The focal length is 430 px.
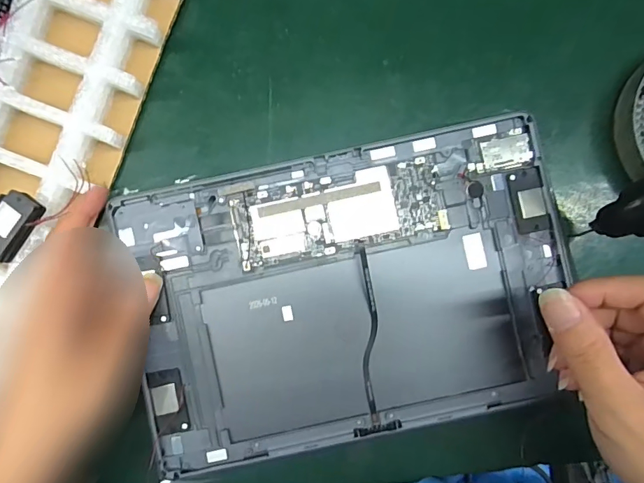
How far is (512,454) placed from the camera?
0.270 meters

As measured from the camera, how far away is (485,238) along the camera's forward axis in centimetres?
25.9

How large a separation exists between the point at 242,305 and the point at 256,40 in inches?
6.83

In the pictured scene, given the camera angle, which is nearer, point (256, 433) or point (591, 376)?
point (591, 376)

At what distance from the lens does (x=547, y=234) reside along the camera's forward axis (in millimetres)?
258

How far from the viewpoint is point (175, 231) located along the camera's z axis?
0.823 ft

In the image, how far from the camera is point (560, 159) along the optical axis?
0.940 feet

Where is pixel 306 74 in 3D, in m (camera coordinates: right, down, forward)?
(-0.011, -0.110, 0.286)

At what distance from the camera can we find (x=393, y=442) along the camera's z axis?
0.908ft

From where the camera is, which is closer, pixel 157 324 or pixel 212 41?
pixel 157 324

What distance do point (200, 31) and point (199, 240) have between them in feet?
0.465

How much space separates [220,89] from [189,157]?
1.94 inches

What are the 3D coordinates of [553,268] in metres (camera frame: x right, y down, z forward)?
(0.135, 0.016, 0.256)

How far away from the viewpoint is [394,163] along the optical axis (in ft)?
0.848

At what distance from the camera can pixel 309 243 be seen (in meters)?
0.254

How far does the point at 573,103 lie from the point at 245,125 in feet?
0.710

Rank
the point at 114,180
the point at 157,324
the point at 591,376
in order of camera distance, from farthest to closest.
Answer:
the point at 114,180
the point at 157,324
the point at 591,376

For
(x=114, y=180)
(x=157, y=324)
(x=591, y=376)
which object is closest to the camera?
(x=591, y=376)

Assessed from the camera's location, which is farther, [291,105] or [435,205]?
[291,105]

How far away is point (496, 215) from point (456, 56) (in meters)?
0.112

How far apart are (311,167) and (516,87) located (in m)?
0.149

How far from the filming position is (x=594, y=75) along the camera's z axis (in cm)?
29.1

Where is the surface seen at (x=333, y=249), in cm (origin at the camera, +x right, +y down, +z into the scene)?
(0.6, 0.5, 25.4)
